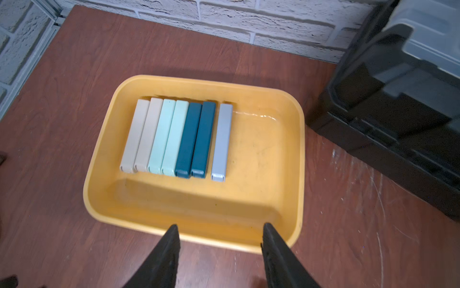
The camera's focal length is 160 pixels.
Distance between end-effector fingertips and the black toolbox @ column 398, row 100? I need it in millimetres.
My estimate: 240 mm.

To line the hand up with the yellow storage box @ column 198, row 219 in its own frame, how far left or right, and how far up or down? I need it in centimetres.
Move the gripper 5.0 cm left and 17.3 cm down.

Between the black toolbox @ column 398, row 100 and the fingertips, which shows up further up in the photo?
In the photo, the black toolbox @ column 398, row 100 appears further up.

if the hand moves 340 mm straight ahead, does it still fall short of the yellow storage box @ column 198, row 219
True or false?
false

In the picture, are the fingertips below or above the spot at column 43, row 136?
In the picture, the fingertips are below the spot at column 43, row 136.

